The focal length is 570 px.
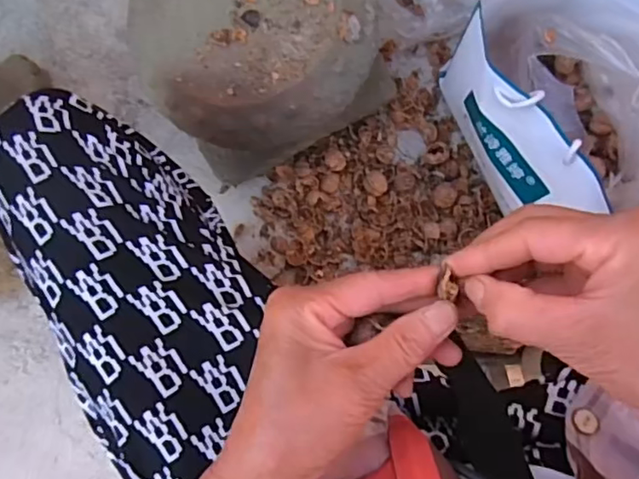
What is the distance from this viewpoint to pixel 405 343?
0.249m

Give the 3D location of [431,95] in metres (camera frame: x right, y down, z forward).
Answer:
(0.139, -0.180, 0.705)

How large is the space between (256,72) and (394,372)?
0.378 meters

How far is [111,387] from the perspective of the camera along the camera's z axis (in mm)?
367

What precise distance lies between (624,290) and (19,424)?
2.457 feet

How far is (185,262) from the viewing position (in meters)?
0.390

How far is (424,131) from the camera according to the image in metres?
0.698

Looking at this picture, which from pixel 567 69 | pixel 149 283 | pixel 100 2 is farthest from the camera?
pixel 100 2

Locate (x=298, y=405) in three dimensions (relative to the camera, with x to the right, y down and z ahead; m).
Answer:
(-0.009, 0.067, 0.239)

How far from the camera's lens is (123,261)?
38.2 cm

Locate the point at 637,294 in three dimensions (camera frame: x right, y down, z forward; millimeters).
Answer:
(114, 19, 210)

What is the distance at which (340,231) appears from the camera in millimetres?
705

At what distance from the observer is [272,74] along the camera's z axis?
1.765 ft

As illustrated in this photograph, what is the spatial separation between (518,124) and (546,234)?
1.091 ft

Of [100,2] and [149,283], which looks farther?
[100,2]

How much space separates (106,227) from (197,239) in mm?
61

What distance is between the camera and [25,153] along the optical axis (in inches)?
15.31

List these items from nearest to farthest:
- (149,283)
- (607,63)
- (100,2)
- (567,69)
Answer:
(149,283), (607,63), (567,69), (100,2)

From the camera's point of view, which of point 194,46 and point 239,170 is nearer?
point 194,46

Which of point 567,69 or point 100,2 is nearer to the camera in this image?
point 567,69

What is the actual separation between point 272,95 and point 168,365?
0.280 meters

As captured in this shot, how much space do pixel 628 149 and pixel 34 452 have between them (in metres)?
0.793

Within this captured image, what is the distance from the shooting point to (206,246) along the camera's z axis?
40.6 cm
